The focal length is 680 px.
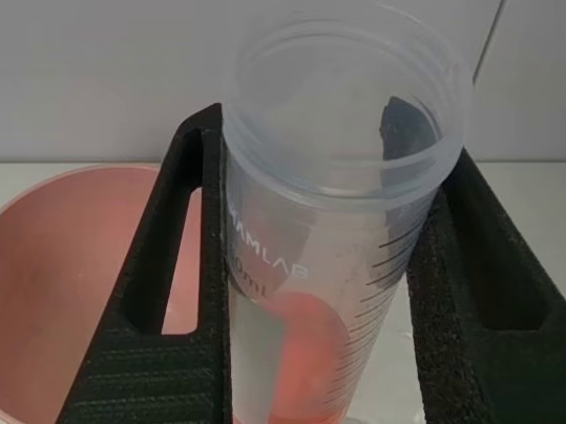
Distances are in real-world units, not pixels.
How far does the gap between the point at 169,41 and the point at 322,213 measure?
0.31 meters

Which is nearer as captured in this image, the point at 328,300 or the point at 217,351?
the point at 217,351

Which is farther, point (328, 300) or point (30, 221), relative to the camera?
point (30, 221)

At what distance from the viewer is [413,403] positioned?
38.6cm

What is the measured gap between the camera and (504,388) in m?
0.07

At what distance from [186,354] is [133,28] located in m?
0.33

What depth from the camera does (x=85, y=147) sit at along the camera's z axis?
0.45m

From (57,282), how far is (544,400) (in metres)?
0.35

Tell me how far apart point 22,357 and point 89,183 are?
9.8 centimetres

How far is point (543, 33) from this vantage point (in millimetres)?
396

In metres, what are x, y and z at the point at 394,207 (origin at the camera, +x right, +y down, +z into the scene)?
(0.015, -0.001, 0.095)

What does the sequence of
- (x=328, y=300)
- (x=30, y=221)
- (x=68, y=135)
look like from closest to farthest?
1. (x=328, y=300)
2. (x=30, y=221)
3. (x=68, y=135)

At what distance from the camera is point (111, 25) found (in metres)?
0.37

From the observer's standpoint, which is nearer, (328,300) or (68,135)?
(328,300)

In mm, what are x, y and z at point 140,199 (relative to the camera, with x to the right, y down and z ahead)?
(-80, -7, 379)

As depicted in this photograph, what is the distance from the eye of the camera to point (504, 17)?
1.265 ft

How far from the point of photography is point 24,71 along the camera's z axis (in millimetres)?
391

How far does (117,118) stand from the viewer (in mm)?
429

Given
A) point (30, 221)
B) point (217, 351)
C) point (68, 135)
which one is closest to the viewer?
point (217, 351)

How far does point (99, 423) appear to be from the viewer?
7.0cm

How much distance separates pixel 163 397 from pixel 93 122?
38.4 cm

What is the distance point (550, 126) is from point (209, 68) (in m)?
0.24

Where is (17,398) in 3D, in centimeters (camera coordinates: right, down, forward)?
(-13.2, 9.2, 34.0)
